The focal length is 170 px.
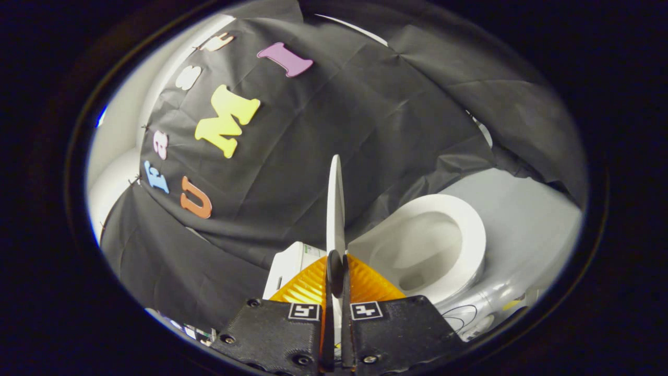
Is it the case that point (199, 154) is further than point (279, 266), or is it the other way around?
point (199, 154)

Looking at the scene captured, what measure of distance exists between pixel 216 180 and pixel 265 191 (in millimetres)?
379

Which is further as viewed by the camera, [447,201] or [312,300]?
[447,201]

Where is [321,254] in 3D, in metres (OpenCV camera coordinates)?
(-0.067, 0.290, 0.620)

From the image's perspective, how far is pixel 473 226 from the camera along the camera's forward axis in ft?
0.918

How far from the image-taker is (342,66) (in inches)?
25.10

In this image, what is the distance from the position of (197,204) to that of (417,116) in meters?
1.712

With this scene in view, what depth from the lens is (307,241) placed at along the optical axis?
1281 mm

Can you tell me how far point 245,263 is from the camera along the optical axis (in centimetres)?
130.3

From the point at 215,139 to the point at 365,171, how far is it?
959mm

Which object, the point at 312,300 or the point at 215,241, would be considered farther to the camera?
the point at 215,241

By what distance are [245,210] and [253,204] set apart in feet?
0.306

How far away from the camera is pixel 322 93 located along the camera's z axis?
0.731m

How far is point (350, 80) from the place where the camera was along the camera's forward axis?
0.699m

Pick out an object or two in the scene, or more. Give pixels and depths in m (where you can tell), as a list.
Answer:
- pale grey floor (521,224)
- white toilet lid (335,203)
- white cistern (290,266): 0.498 m

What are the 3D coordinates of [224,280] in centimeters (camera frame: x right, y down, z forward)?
(-106.6, 95.9, 106.1)

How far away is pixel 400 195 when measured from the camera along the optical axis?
1.125 metres

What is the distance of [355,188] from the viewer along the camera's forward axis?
3.508 feet
